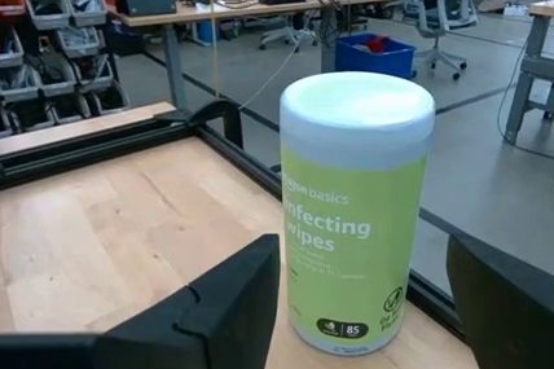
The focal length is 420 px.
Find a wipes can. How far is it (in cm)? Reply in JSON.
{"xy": [356, 207], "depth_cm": 26.9}
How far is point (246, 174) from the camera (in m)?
0.60
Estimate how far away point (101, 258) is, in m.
0.45
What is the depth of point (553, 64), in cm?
222.6
